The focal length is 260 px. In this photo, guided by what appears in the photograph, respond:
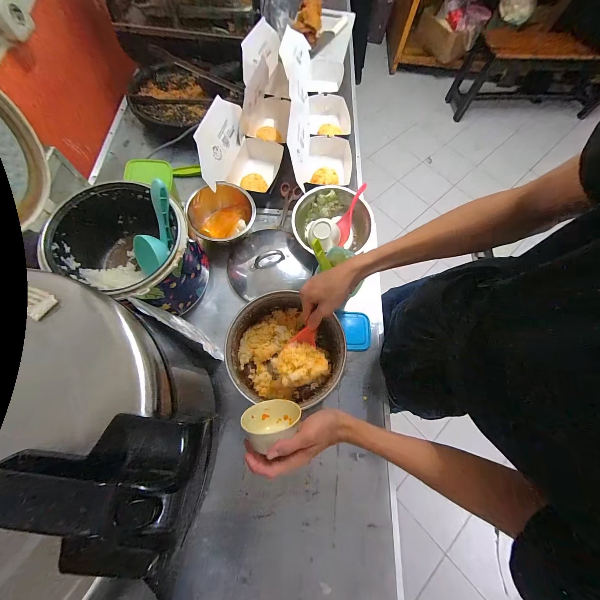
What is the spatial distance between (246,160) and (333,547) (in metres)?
0.960

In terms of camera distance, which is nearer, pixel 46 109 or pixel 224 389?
pixel 224 389

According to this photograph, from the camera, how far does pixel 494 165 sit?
6.794 ft

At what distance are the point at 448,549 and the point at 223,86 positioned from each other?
6.676ft

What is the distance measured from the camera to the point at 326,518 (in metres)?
0.524

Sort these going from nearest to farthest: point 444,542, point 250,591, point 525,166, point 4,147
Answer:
point 4,147
point 250,591
point 444,542
point 525,166

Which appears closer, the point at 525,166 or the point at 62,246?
the point at 62,246

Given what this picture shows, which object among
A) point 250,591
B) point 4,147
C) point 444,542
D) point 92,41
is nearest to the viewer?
point 4,147

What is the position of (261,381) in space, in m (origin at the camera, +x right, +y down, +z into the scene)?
(-0.087, 0.184, 0.589)

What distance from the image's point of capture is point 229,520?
0.528 meters

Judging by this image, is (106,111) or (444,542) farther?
(444,542)

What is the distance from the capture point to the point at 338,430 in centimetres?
38.4

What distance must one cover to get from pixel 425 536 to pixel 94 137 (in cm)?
214.2

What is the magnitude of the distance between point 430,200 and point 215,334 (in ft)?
6.220

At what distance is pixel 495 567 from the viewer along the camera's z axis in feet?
3.799

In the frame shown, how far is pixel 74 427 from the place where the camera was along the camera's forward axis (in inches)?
19.94

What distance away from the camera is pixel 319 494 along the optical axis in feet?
1.770

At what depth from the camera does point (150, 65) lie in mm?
883

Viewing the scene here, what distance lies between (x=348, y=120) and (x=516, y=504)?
1.016 m

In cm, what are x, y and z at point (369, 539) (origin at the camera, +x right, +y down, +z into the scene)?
(13.6, 46.7, 50.8)

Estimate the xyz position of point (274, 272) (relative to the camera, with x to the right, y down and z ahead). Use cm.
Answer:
(-7.1, -7.7, 72.7)

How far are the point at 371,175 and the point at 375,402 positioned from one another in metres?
1.838

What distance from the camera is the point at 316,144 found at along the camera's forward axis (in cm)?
81.2
